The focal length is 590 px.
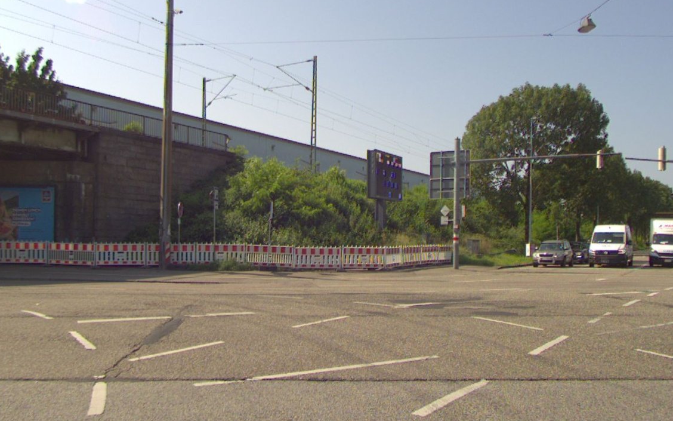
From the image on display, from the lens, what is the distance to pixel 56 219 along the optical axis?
85.8 ft

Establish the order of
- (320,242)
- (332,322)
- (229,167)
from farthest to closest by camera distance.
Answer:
(229,167)
(320,242)
(332,322)

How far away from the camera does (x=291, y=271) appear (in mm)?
24607

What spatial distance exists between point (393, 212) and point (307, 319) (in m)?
29.7

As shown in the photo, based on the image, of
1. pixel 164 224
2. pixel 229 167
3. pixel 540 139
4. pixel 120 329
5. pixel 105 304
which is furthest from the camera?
pixel 540 139

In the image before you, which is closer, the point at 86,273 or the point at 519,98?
the point at 86,273

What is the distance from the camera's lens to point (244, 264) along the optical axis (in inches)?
1007

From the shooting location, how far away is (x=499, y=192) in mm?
44948

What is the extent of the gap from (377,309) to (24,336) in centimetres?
575

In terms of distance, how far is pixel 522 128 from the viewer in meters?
51.6

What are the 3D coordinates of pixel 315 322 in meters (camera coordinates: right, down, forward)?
(-0.33, 1.66, 9.07)

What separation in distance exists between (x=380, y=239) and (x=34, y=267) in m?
17.4

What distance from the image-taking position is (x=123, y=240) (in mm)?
28226

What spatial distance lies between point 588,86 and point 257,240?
97.4 ft

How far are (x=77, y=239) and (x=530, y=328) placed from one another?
22904mm

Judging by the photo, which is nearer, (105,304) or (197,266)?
(105,304)

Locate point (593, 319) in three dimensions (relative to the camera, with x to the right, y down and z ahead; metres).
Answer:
(4.04, 1.67, 9.71)

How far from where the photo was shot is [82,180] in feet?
87.5

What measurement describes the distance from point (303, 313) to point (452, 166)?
2240 cm

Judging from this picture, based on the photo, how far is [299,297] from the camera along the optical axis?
12.8 metres

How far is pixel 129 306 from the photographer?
35.5ft

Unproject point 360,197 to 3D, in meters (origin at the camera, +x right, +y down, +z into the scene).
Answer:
(1.52, -0.81, 38.99)
